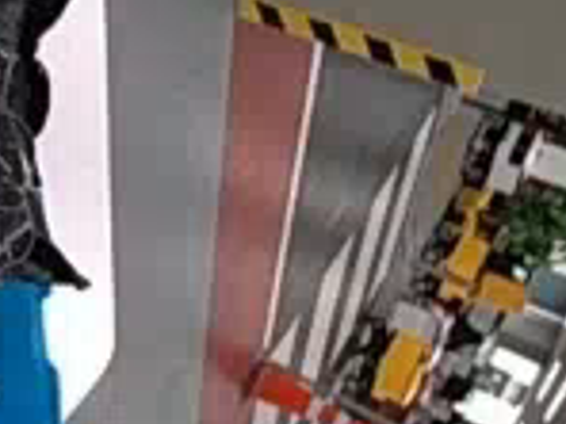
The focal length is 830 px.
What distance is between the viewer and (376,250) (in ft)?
25.85

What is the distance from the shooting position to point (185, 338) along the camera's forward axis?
3795 mm

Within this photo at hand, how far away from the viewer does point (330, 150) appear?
4.85 meters

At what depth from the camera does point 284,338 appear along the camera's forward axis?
18.834 ft

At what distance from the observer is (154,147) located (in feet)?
8.82

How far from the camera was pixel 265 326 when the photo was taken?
5.14 meters

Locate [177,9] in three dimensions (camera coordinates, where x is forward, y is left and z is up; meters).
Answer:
(2.441, 0.312, 0.604)

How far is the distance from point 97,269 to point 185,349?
10.367 feet

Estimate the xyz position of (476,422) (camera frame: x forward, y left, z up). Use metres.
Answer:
(9.605, -1.954, -2.224)

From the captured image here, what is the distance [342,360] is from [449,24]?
21.412 ft

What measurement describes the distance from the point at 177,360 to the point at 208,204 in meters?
0.89

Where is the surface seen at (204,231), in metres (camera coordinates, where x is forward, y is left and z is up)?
(3.474, 0.333, -0.080)

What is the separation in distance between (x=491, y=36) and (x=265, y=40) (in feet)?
3.18

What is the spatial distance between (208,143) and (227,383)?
217.2 cm

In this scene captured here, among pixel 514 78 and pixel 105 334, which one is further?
pixel 514 78

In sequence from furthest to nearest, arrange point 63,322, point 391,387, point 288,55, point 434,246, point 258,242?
point 434,246, point 391,387, point 258,242, point 288,55, point 63,322

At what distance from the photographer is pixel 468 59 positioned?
2.58 meters

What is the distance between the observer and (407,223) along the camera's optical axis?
29.221 ft

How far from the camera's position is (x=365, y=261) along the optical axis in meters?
7.56

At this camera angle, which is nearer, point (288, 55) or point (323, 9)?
point (323, 9)

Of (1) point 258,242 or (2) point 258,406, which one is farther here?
(2) point 258,406

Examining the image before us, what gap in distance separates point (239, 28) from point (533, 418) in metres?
7.71

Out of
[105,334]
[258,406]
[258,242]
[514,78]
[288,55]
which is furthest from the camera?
[258,406]
